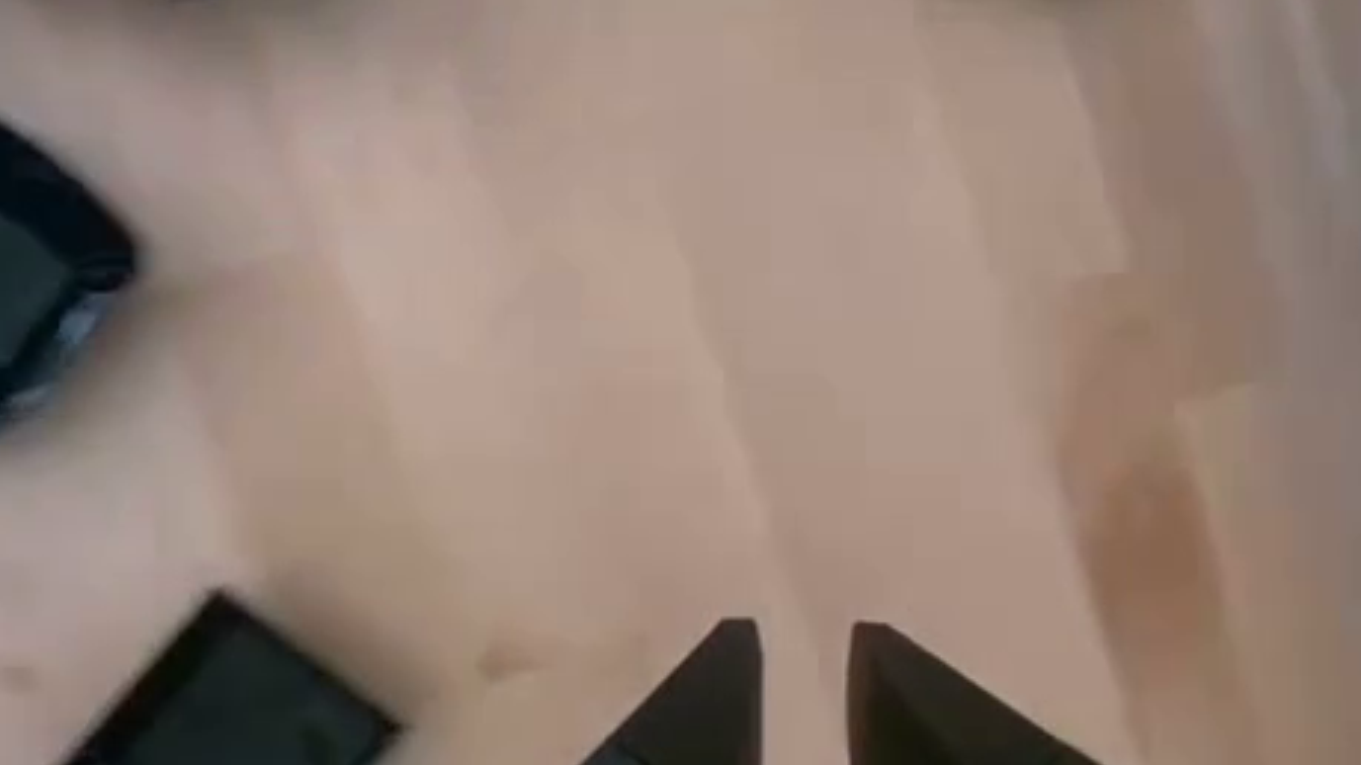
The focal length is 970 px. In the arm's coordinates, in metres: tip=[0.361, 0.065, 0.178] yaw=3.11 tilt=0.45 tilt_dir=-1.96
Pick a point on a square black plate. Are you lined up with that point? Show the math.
Square black plate: at (226, 757)
Spot straight below the gripper: (656, 619)
Gap right in the picture ~ -0.116 m
Gap up in the picture ~ -0.037 m
Picture right, in the arm's axes = (cos(yaw), sin(yaw)) = (cos(3.11), sin(3.11)) = (-1.000, 0.032)
Picture up, in the arm's axes = (-sin(yaw), cos(yaw)) = (-0.032, -1.000)
Move = gap right * picture right + gap up * picture up = -0.116 * (-1.000, 0.032) + (-0.037) * (-0.032, -1.000) = (0.117, 0.033) m
Target = tip + move = (0.361, 0.065) + (0.117, 0.033) = (0.478, 0.098) m
Length of the move = sqrt(0.117**2 + 0.033**2) = 0.122 m
Lined up (within 0.02 m)? 0.122 >= 0.02, so no
